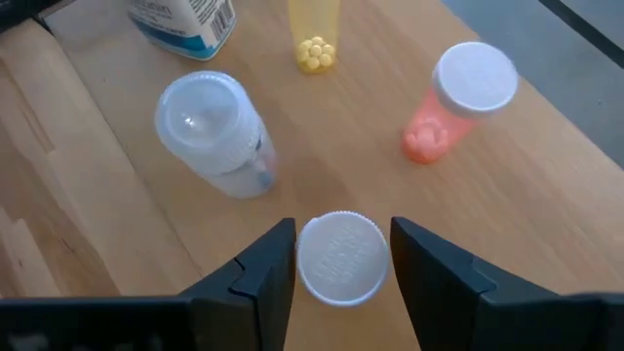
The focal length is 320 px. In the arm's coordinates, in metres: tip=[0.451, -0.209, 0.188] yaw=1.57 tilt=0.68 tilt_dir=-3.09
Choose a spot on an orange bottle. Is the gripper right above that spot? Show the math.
Orange bottle: pixel (339, 258)
Spot straight below the gripper: (347, 229)
Gap right in the image ≈ -0.003 m
Gap up in the image ≈ -0.011 m
Image right, in the arm's axes = (cos(yaw), sin(yaw)) = (cos(1.57), sin(1.57)) = (0.001, 1.000)
Image up, in the arm's axes = (-sin(yaw), cos(yaw)) = (-1.000, 0.001)
Move = gap right * image right + gap up * image up = -0.003 * (0.001, 1.000) + (-0.011) * (-1.000, 0.001) = (0.011, -0.003) m
Target = tip + move = (0.451, -0.209) + (0.011, -0.003) = (0.462, -0.212) m
Distance to move = sqrt(0.011^2 + (-0.003)^2) = 0.011 m
Lined up (within 0.02 m)? 0.011 < 0.02, so yes
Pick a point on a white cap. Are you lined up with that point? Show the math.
White cap: pixel (458, 97)
Spot straight below the gripper: (347, 229)
Gap right in the image ≈ 0.036 m
Gap up in the image ≈ 0.039 m
Image right, in the arm's axes = (cos(yaw), sin(yaw)) = (cos(1.57), sin(1.57)) = (0.001, 1.000)
Image up, in the arm's axes = (-sin(yaw), cos(yaw)) = (-1.000, 0.001)
Move = gap right * image right + gap up * image up = 0.036 * (0.001, 1.000) + 0.039 * (-1.000, 0.001) = (-0.039, 0.036) m
Target = tip + move = (0.451, -0.209) + (-0.039, 0.036) = (0.412, -0.173) m
Distance to move = sqrt((-0.039)^2 + 0.036^2) = 0.053 m
Lined up (within 0.02 m)? 0.053 >= 0.02, so no
